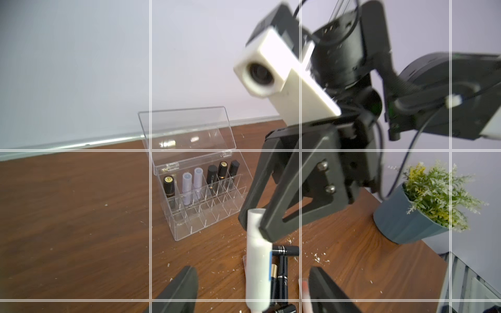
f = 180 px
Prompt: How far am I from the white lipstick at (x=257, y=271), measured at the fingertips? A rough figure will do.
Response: It's 0.03 m.

